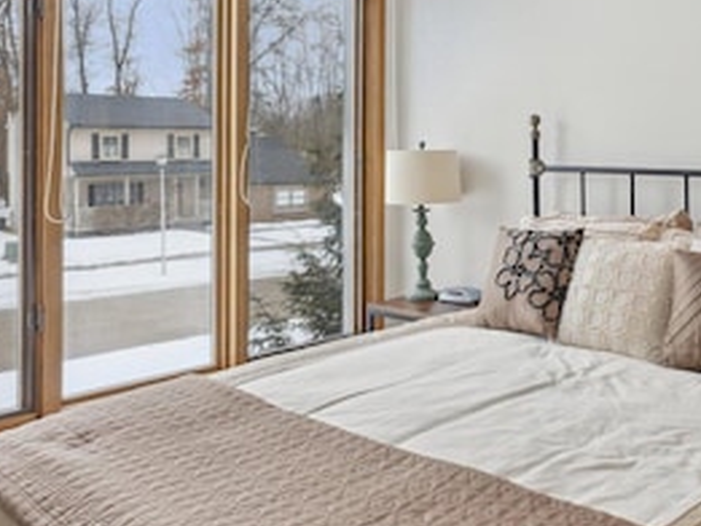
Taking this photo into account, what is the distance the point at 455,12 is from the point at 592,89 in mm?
898

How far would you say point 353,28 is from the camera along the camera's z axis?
4.27 m

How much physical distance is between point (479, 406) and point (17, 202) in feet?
6.72

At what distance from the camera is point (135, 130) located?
11.6 feet

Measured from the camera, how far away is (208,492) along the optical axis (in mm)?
1632

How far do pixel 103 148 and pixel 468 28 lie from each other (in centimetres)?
172

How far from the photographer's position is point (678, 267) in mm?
2415

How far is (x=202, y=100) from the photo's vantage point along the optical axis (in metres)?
3.72

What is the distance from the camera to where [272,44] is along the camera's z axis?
3915mm

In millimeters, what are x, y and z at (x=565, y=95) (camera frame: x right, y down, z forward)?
(943, -735, 3482)

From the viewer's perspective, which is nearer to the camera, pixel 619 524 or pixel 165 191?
pixel 619 524

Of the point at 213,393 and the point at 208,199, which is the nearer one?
the point at 213,393

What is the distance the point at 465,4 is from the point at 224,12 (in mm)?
1122

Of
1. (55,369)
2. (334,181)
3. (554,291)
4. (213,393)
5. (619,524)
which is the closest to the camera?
(619,524)

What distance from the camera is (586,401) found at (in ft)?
6.90

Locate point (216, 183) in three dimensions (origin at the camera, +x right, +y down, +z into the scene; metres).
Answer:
(-0.58, -0.36, 3.80)

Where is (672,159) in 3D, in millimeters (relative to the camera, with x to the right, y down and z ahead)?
(1272, -406, 3099)

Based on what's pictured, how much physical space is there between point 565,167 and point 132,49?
1858 mm

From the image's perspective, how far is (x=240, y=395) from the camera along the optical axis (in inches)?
86.0

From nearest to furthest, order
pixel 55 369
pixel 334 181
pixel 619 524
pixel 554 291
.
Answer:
1. pixel 619 524
2. pixel 554 291
3. pixel 55 369
4. pixel 334 181

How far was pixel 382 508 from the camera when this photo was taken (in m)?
1.51

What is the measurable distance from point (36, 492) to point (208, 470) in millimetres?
316

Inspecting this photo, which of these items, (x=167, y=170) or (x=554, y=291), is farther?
(x=167, y=170)
